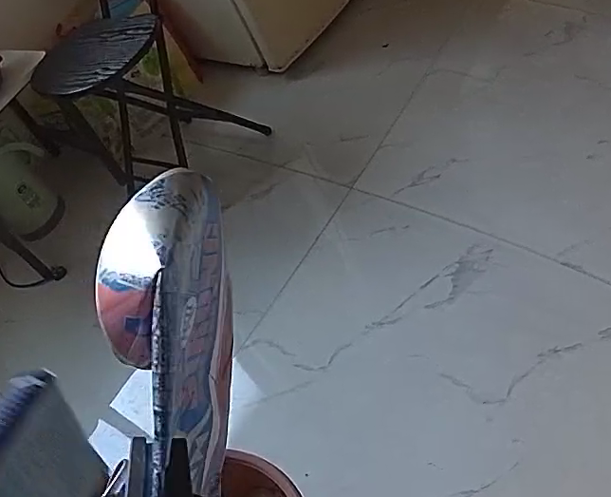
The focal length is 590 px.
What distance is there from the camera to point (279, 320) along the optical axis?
108.9 cm

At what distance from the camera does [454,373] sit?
0.93m

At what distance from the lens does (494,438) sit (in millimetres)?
851

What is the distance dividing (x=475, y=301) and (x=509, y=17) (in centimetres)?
84.8

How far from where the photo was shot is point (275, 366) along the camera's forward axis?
3.396 feet

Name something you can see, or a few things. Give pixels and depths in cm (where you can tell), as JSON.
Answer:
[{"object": "crushed drink can", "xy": [180, 297]}, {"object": "bin", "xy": [275, 487], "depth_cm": 66.9}]

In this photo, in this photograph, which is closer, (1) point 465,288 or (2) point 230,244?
(1) point 465,288

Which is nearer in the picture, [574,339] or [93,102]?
[574,339]

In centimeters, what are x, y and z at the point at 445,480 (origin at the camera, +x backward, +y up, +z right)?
(-83.5, -34.3, 23.0)

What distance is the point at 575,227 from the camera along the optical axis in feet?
3.35

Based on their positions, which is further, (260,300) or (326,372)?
(260,300)

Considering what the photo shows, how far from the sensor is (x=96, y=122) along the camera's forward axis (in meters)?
1.38

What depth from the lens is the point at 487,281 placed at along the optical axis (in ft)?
3.32

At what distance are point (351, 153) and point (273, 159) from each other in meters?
0.18

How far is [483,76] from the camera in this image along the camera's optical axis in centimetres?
131.1

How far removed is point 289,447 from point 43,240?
2.963 feet

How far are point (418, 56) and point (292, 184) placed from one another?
494 millimetres

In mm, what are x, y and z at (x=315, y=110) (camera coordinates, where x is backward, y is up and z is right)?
(-1402, 332, 33)
